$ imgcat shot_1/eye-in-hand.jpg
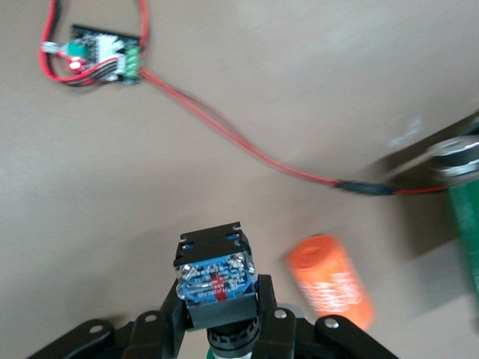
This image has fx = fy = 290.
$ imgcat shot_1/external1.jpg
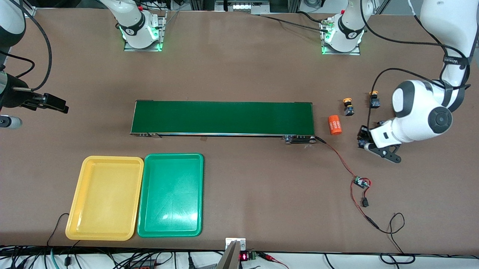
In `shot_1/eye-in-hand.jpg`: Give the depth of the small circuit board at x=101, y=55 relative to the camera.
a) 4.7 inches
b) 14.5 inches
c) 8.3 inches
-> c
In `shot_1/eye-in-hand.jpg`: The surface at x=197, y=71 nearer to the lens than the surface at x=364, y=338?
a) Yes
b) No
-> b
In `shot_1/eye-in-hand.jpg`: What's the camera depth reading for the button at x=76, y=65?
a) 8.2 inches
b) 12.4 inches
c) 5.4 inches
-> a
